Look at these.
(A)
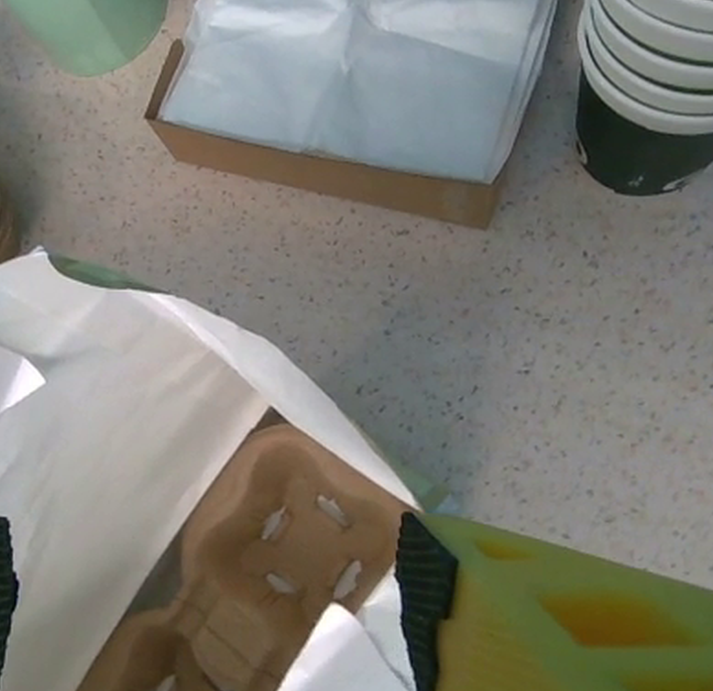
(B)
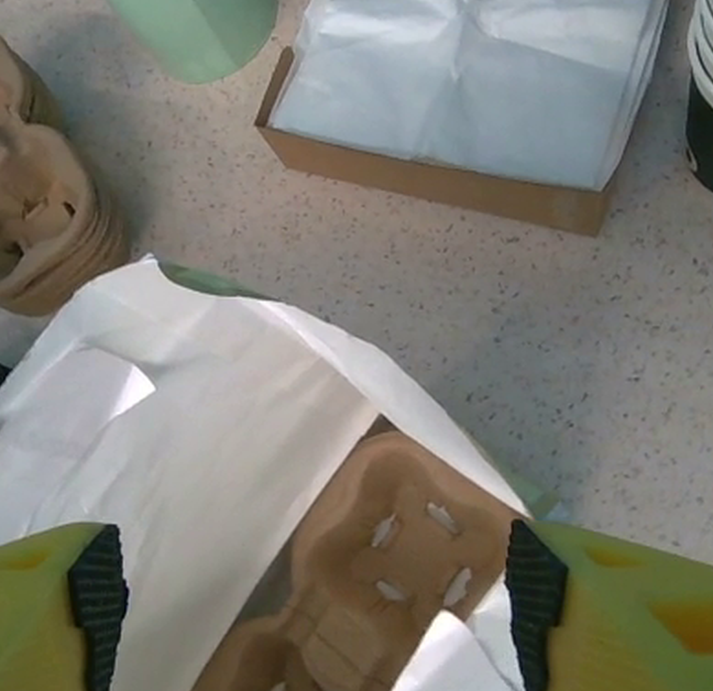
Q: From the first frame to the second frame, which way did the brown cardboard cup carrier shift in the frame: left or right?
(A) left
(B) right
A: (B) right
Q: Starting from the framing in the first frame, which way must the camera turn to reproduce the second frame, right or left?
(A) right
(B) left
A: (B) left
